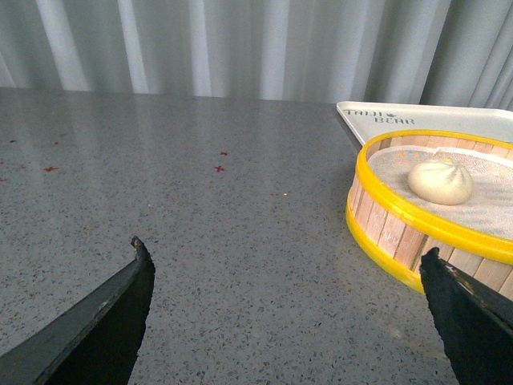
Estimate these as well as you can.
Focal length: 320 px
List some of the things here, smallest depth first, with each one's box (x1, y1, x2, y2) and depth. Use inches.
- round wooden steamer basket: [346, 130, 513, 299], 9.8 in
- white steamed bun: [408, 158, 473, 205], 12.0 in
- white tray: [337, 101, 513, 145], 24.0 in

